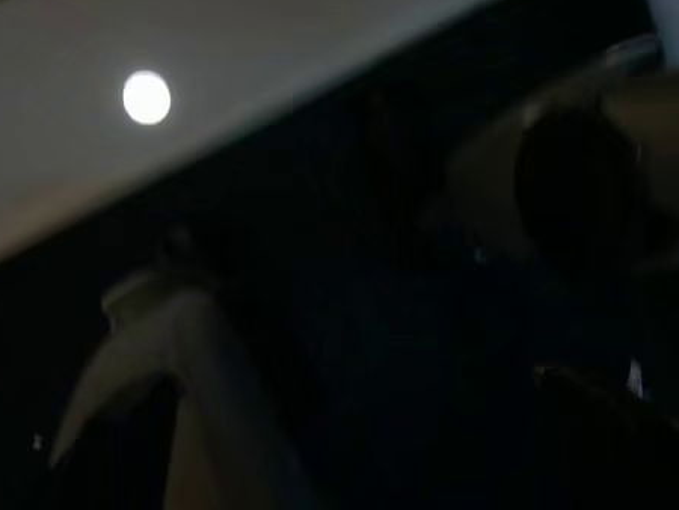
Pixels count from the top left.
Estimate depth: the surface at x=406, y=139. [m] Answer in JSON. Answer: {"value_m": 0.669}
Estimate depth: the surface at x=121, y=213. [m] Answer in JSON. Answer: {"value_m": 0.625}
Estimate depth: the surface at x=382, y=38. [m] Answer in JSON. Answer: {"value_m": 0.654}
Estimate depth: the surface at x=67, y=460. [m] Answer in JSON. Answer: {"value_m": 0.079}
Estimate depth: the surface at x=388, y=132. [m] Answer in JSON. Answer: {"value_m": 0.664}
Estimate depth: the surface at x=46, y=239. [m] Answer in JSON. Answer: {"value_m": 0.613}
